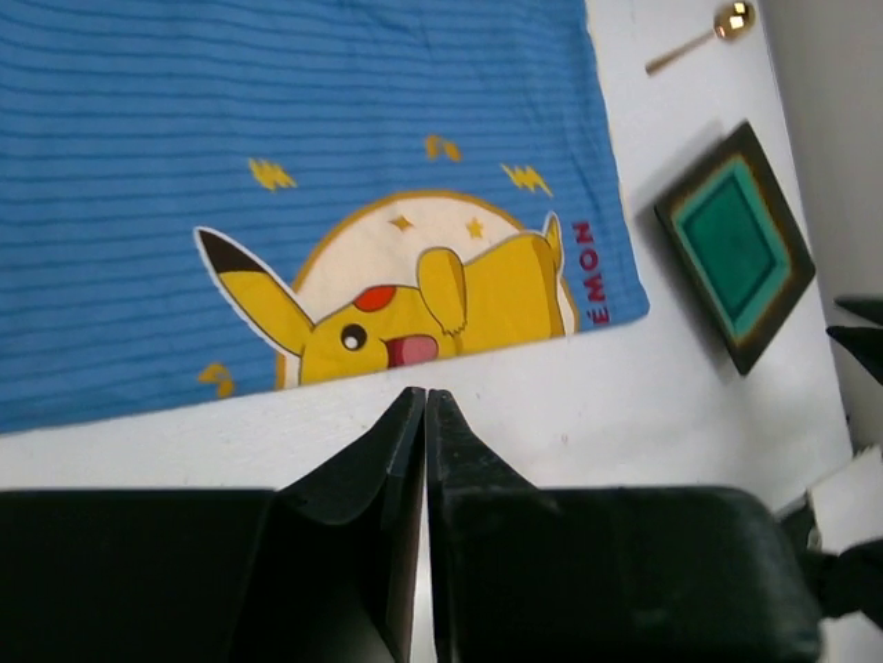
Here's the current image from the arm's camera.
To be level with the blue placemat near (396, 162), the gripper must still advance 261mm.
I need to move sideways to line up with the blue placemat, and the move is 28mm left.
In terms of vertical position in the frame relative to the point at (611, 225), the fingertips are further down.
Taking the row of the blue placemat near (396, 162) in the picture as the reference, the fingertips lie below it.
